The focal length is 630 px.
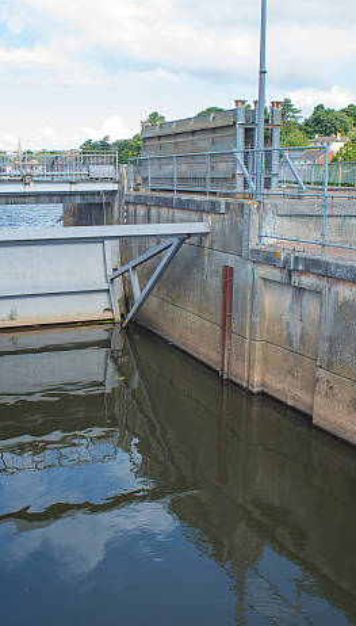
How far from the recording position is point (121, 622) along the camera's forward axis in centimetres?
590

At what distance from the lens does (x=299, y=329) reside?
1061cm

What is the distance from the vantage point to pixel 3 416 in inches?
439

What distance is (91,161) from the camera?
22.5 meters

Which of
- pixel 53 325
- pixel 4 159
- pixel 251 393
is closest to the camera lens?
pixel 251 393

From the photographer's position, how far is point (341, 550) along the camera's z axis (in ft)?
23.6

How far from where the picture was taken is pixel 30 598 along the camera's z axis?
625 cm

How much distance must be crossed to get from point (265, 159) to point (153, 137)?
19.3 ft

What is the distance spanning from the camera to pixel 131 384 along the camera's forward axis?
513 inches

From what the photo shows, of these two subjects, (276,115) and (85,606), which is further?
(276,115)

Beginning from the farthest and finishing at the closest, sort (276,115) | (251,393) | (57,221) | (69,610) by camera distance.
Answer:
(57,221)
(276,115)
(251,393)
(69,610)

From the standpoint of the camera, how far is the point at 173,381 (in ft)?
43.0

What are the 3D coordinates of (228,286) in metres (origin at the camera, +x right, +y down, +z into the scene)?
(0.99, -0.52, 12.47)

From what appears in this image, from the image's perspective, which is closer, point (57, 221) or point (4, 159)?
point (4, 159)

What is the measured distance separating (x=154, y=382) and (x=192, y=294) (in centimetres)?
237

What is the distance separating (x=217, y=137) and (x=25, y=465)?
374 inches

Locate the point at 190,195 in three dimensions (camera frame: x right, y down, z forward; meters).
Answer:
(0.30, -2.86, 15.40)

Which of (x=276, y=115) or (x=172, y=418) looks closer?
(x=172, y=418)

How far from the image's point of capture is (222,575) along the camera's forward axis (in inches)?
267

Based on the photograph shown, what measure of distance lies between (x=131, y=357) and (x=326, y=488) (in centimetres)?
714

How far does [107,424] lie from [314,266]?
4.44 metres

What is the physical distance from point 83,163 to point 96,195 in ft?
11.7

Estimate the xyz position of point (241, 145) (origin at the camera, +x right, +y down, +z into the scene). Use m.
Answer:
(1.42, -3.75, 14.15)
